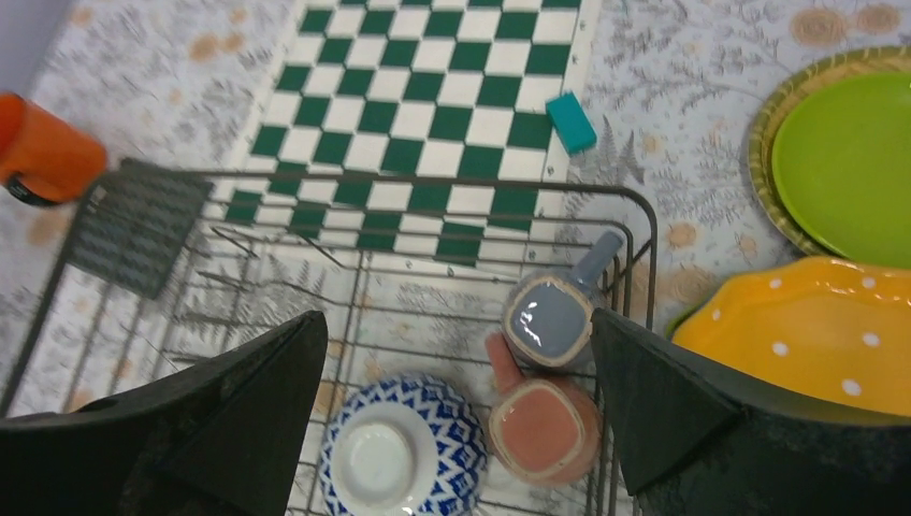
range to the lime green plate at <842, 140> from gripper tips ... 34 cm
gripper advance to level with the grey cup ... 6 cm
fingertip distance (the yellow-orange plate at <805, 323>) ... 25 cm
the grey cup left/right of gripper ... Right
